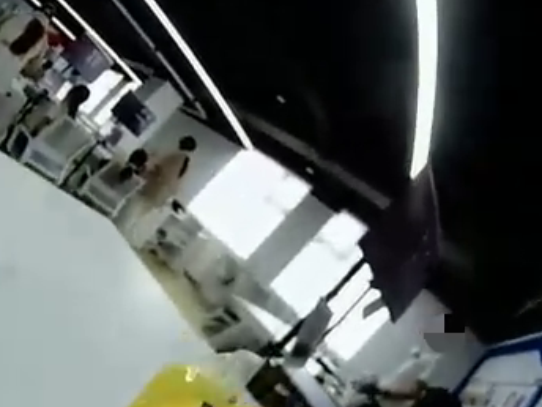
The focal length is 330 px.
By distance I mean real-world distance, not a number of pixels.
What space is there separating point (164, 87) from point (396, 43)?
4.857m

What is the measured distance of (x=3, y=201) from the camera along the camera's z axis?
1.844 ft

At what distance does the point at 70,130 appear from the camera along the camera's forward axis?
89.20 inches

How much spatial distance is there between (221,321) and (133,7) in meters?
4.649

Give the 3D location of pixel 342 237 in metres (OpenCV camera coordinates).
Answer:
(1.110, 0.498, 5.050)

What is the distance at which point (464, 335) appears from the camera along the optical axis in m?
3.780

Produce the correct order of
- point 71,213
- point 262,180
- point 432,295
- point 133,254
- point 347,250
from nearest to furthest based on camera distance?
point 71,213, point 133,254, point 432,295, point 347,250, point 262,180

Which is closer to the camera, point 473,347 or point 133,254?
point 133,254

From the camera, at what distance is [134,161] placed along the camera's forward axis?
3.053 m

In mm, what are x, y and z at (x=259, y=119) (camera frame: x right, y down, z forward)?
(-154, -1322, 5137)

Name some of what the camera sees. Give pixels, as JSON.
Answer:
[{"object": "yellow block", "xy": [170, 399]}]

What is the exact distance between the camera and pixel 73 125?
225.8 cm

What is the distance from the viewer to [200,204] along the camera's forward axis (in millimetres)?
5817

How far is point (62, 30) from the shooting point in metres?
5.042

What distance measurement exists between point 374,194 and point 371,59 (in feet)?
6.915

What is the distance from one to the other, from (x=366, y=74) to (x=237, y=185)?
3.477 meters

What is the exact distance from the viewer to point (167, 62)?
5.318 meters

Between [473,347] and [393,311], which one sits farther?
[473,347]
